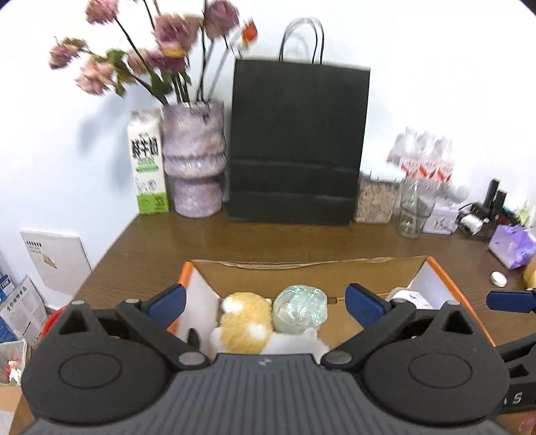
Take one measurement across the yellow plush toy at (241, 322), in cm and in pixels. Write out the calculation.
Physical size ≈ 5.2 cm
Edge pixels: (219, 322), (272, 324)
Size in the image = √((272 - 219)² + (324 - 322)²) = 53 px
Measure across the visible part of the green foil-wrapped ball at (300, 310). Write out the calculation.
Physical size ≈ 5.9 cm
Edge pixels: (271, 310), (327, 310)
Size in the image = 327 - 271 = 56 px
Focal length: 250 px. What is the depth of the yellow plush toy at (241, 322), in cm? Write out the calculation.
Distance from the camera = focal length × physical size / size in the image = 250 × 5.2 / 53 = 24.5 cm
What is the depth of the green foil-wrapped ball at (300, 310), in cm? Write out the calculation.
Distance from the camera = focal length × physical size / size in the image = 250 × 5.9 / 56 = 26.3 cm
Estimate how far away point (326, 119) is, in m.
0.42
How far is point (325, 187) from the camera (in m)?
0.48
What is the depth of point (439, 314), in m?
0.07
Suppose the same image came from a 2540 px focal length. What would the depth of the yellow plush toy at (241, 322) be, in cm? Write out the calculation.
Distance from the camera = focal length × physical size / size in the image = 2540 × 5.2 / 53 = 249.2 cm
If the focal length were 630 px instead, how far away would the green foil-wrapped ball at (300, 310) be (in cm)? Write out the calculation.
Distance from the camera = focal length × physical size / size in the image = 630 × 5.9 / 56 = 66.4 cm
